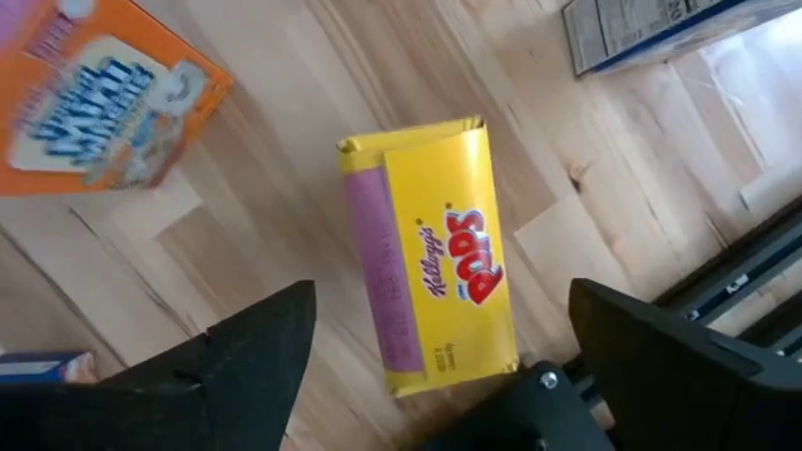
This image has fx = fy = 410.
To reach the horizontal middle of the picture, the orange box located at (113, 93) must slide right.
In the image, the orange box located at (113, 93) is, relative to the yellow cereal box located at (419, 171), on the left.
The vertical direction in the picture that takes the yellow cereal box located at (419, 171) to the orange box located at (113, 93) is up.
